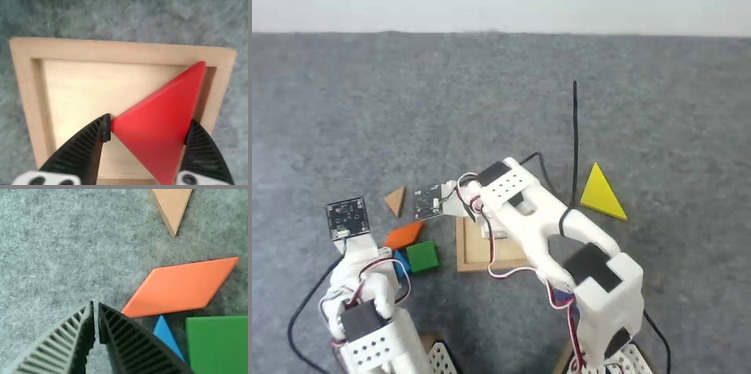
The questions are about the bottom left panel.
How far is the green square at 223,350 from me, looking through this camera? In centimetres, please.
13.5

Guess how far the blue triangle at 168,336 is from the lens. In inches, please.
5.3

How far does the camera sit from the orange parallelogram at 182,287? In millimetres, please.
135

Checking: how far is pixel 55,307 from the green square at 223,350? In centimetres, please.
9.6

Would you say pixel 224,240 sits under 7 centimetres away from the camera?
No

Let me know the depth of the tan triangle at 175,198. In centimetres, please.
15.7

